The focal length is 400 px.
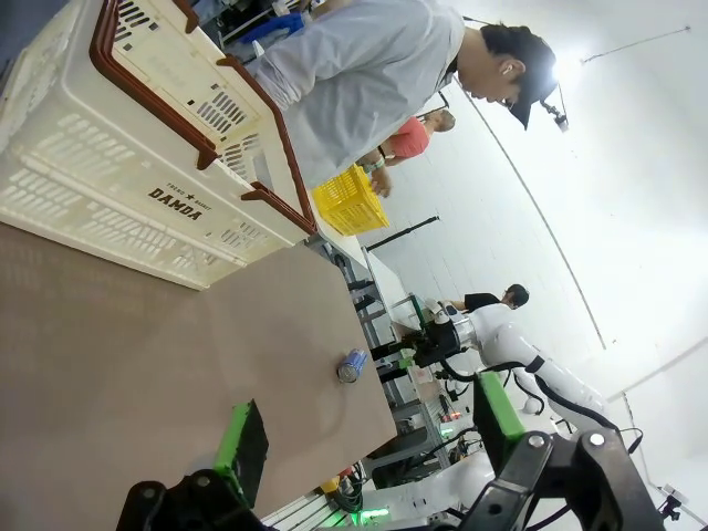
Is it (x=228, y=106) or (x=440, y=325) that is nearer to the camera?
(x=228, y=106)

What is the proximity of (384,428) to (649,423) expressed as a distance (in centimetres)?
390.6

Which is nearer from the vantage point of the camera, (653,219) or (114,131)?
(114,131)

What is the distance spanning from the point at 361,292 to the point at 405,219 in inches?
58.83

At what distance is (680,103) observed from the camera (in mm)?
3394

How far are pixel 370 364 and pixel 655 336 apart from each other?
3.89 meters

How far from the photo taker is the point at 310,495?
0.86 meters

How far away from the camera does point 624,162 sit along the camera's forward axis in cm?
377.6

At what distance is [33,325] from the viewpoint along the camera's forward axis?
0.928 feet

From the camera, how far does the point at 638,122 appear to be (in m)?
3.70

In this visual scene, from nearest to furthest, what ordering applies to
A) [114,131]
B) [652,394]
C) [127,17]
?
[114,131] → [127,17] → [652,394]

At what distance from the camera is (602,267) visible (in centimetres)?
384.0

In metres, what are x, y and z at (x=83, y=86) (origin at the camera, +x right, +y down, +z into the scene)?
(-0.191, -0.130, 0.213)

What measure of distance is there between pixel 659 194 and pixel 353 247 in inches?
154.94

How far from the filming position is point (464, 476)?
3.066ft

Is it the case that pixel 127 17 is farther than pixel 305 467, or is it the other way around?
pixel 305 467

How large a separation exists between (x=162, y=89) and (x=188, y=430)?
46.4cm

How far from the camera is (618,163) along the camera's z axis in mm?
3811

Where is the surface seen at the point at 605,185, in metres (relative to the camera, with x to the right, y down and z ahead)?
(2.827, -0.987, 3.885)

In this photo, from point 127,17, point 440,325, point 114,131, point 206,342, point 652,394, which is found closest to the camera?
point 114,131

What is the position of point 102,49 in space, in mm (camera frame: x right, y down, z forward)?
(-175, -153, 205)

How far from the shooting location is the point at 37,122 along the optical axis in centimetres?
21.9

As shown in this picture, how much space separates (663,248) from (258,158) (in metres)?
4.58
